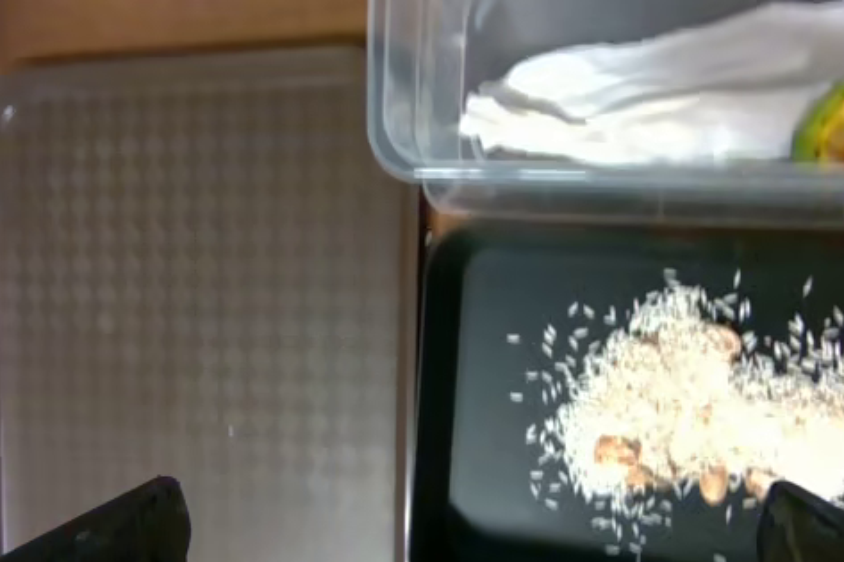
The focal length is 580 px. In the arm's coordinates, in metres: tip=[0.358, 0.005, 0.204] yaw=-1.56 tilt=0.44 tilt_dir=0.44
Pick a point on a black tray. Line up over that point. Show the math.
Black tray: at (509, 555)
Where the gripper would land: (545, 374)
Offset right in the picture ≈ -0.017 m
Offset up in the picture ≈ -0.100 m
Picture right, in the arm's axes = (cos(yaw), sin(yaw)) = (cos(-1.56), sin(-1.56)) = (0.011, -1.000)
Picture up, in the arm's axes = (-sin(yaw), cos(yaw)) = (1.000, 0.011)
Move = offset right * picture right + offset up * picture up = -0.017 * (0.011, -1.000) + (-0.100) * (1.000, 0.011) = (-0.100, 0.016) m
Goal = tip + move = (0.358, 0.005) + (-0.100, 0.016) = (0.258, 0.021) m
Distance to move = sqrt((-0.100)^2 + 0.016^2) = 0.101 m
Lined up already (within 0.02 m)? 0.101 >= 0.02, so no
